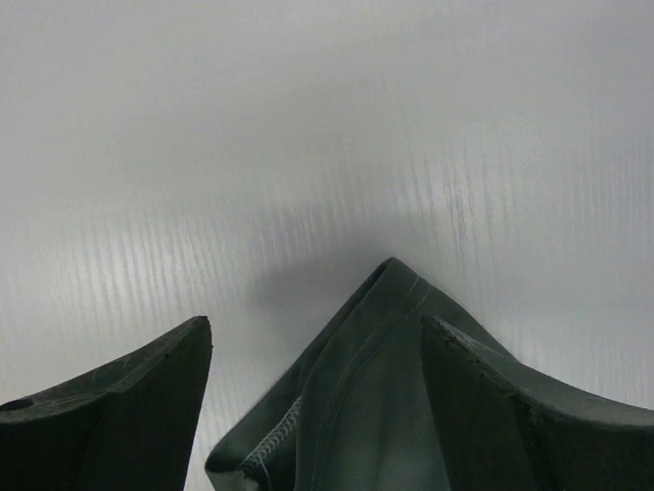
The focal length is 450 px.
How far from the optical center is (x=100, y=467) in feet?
0.237

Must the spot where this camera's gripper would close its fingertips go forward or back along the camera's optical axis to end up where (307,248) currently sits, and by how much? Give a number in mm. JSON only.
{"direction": "forward", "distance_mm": 24}

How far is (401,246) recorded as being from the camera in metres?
0.170

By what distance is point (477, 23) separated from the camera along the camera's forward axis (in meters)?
0.159

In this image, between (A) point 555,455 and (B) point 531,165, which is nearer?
(A) point 555,455

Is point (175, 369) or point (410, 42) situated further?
point (410, 42)

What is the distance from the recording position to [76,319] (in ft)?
0.591

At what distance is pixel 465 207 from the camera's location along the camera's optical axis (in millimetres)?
167

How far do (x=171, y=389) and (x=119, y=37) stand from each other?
0.438ft

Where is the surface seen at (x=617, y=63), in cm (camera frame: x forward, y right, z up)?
(15.8, 10.3, 6.4)

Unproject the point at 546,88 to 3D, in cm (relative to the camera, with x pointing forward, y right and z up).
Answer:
(16.0, 7.9, 5.6)

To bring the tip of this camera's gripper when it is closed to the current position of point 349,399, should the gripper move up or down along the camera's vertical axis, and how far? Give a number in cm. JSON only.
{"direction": "down", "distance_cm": 3.3}

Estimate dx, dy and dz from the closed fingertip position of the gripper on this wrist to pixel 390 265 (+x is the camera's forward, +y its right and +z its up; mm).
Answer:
(21, 28, 21)

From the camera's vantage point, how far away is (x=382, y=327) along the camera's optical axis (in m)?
0.172

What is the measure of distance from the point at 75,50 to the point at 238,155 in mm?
74

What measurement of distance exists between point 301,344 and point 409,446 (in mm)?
61

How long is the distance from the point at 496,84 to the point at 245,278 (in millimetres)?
118

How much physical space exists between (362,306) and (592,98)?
11.2 centimetres

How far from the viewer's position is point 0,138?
172 mm

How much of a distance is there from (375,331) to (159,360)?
3.66 inches

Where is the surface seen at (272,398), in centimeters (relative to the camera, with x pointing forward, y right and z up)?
(17.9, -2.2, -6.2)

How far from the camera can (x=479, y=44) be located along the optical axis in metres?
0.160

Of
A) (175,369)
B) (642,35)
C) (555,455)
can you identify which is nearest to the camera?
(555,455)

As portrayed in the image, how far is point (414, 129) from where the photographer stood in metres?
0.164

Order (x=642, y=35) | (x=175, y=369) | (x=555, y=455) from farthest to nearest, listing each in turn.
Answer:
(x=642, y=35), (x=175, y=369), (x=555, y=455)

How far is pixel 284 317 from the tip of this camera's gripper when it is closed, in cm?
3.1

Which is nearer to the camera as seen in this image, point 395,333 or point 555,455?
point 555,455
